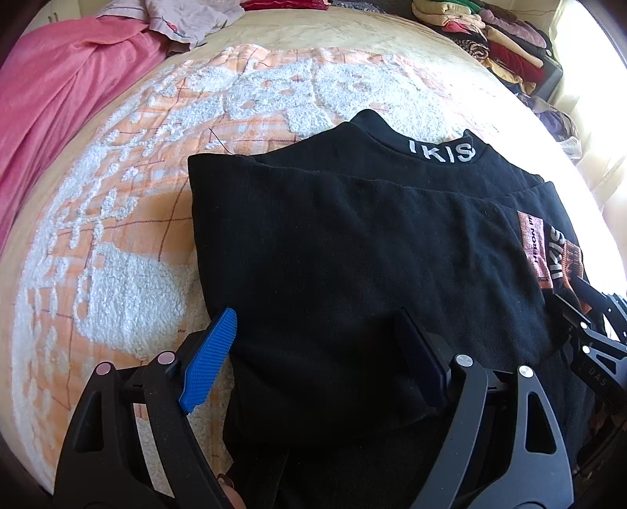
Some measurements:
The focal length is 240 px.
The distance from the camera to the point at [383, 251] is 121 millimetres.
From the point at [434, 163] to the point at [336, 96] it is 141 millimetres.
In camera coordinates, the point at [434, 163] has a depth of 175 millimetres.
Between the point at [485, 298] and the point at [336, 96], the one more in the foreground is the point at [485, 298].
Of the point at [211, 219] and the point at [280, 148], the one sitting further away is the point at [280, 148].
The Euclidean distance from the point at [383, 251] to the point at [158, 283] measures 134 millimetres.
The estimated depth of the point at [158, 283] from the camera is 127 millimetres.
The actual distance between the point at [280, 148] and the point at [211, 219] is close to 84 millimetres.
